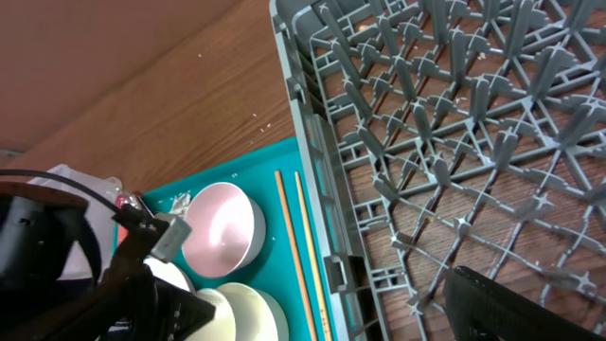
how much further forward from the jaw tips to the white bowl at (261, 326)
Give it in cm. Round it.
15 cm
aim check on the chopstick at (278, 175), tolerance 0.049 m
no
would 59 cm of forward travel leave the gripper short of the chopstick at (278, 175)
no
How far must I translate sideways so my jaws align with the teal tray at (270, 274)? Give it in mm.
left 39 mm
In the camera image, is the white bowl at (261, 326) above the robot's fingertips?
no
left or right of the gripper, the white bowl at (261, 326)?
left
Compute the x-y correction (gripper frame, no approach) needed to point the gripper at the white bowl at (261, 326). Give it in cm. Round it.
left 4 cm; down 21 cm
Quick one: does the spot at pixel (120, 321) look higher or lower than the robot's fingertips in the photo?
lower
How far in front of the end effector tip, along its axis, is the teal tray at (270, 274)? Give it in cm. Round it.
23 cm
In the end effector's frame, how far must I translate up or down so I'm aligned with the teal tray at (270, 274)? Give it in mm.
down 211 mm
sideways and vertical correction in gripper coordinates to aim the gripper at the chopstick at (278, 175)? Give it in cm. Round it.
left 3 cm; down 11 cm
